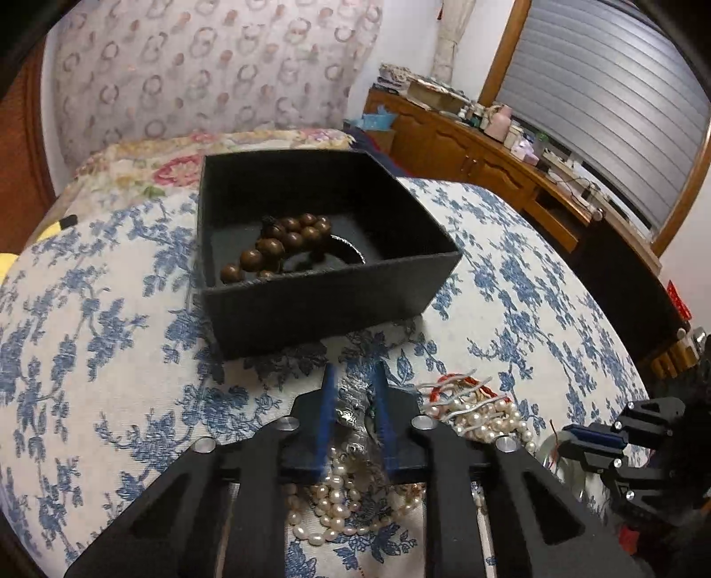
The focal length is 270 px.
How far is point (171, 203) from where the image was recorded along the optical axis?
19.3 centimetres

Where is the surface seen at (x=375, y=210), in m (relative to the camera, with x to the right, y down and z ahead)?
(0.015, -0.071, 0.201)

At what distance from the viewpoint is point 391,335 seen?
0.535 ft

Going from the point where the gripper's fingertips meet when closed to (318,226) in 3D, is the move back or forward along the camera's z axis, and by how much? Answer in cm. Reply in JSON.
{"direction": "forward", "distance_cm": 4.5}

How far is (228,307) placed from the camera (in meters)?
0.095

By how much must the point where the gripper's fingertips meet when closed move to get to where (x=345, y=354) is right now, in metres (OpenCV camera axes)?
(-0.005, -0.006, 0.017)

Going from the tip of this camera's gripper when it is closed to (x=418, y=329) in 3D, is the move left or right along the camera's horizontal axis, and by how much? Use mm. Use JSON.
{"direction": "right", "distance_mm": 41}

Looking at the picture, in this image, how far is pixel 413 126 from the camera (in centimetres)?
147.9

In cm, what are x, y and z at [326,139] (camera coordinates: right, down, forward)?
(-13.5, -76.3, 111.3)

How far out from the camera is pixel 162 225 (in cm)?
17.5

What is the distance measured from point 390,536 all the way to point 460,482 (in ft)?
0.246

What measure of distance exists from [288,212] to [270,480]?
19.4 cm

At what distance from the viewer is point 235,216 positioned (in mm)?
187

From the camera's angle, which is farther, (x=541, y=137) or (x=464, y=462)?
(x=541, y=137)

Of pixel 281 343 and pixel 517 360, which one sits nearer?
pixel 281 343

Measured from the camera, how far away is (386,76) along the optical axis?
156.8 centimetres

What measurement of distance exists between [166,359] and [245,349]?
4.7cm

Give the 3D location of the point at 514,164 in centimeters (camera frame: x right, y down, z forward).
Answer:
(76.9, -66.7, 103.2)

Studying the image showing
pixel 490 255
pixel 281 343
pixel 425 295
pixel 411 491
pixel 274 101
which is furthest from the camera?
pixel 274 101

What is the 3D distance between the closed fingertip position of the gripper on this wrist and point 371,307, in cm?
3.5

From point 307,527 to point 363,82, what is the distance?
93.72 inches

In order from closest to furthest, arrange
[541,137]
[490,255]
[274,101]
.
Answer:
1. [490,255]
2. [541,137]
3. [274,101]

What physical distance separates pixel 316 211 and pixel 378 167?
0.206 feet

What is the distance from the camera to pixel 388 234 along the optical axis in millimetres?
192

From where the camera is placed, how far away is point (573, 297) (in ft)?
0.863

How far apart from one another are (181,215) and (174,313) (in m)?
0.102

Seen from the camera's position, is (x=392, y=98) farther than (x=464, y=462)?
Yes
